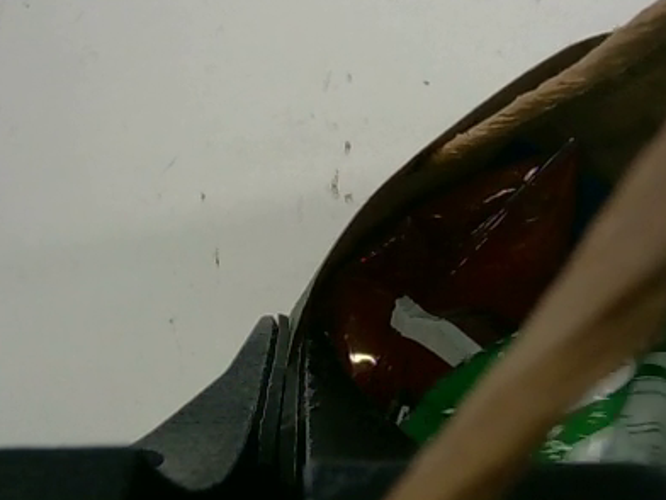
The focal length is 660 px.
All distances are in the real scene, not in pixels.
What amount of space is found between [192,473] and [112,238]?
42.5 centimetres

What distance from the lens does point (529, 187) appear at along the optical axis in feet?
0.595

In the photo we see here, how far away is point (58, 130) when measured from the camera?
1.672ft

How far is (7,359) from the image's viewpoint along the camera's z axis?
0.457 m

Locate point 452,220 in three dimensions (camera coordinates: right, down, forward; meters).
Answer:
(0.032, -0.008, 0.179)

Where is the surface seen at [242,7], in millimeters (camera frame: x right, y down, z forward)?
(-70, -187, 511)

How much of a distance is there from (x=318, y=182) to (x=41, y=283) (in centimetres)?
21.2

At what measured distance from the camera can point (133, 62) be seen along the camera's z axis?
1.692 feet

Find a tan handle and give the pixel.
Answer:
[654,233]

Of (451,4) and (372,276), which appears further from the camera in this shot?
(451,4)

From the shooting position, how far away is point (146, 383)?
0.432m

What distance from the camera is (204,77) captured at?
0.498 meters

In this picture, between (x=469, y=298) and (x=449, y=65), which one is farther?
(x=449, y=65)

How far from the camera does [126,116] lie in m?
0.501

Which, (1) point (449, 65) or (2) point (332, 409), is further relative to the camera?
(1) point (449, 65)

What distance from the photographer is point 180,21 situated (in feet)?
1.704

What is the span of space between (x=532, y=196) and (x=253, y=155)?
0.312 metres

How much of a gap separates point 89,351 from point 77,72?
0.227 meters
